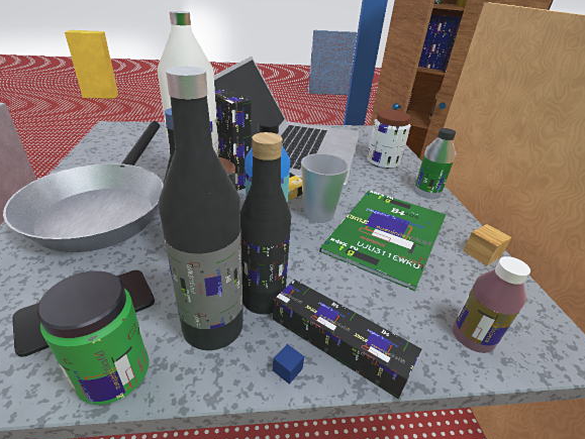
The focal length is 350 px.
The segment joining the box at pixel (x=347, y=336) and the bottle at pixel (x=435, y=166) has a length of 44.3 centimeters.
The photo places the box at pixel (x=347, y=336) at a depth of 38.9 centimeters.
From the look of it, the cup at pixel (x=322, y=185) is 58.0 centimeters from the camera.
